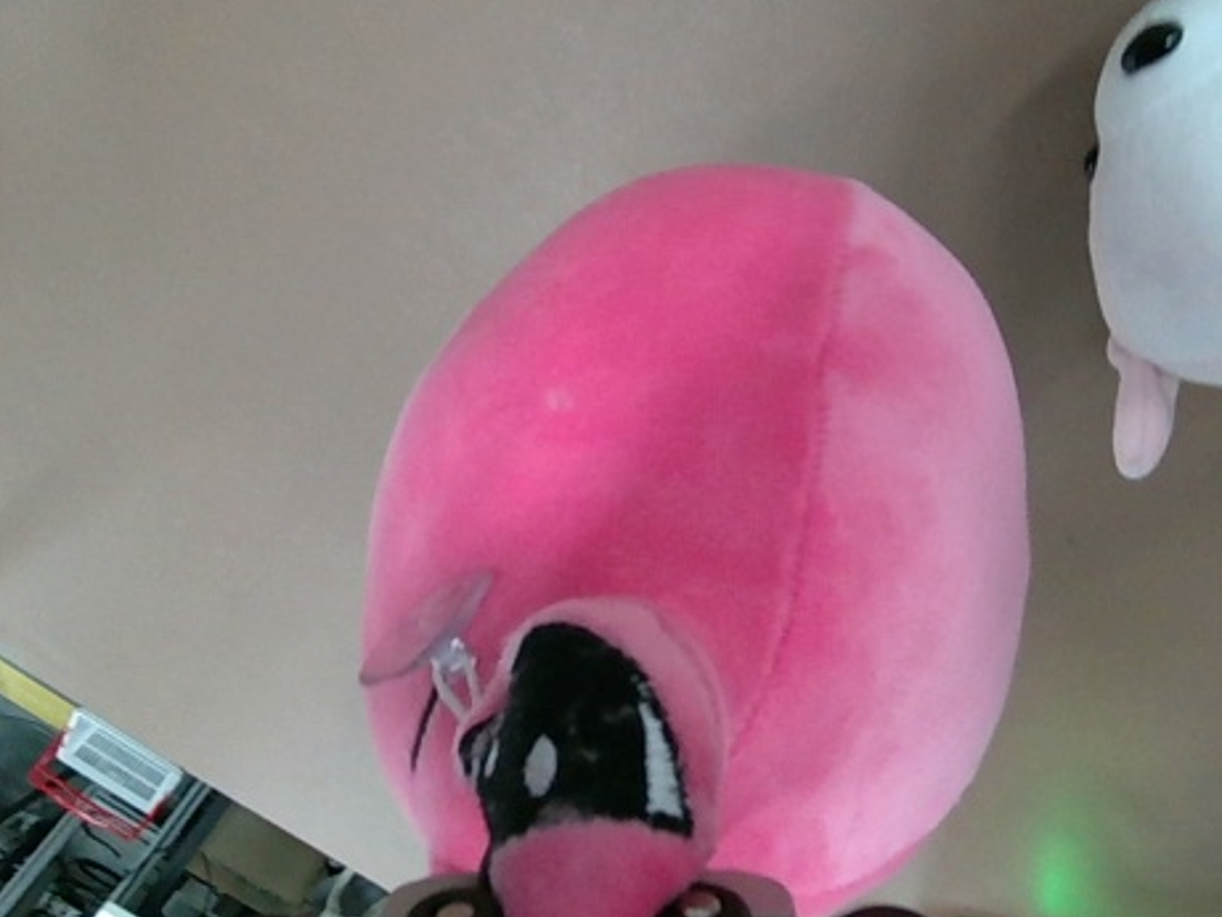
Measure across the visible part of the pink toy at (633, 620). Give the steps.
True size ≈ 12.0 cm
Opposite edges: (403, 798), (997, 340)
Size in pixels = √((997 − 403)² + (798 − 340)²) = 750 px
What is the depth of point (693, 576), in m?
0.15
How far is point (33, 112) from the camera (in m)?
0.58
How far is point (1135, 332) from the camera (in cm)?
26.8
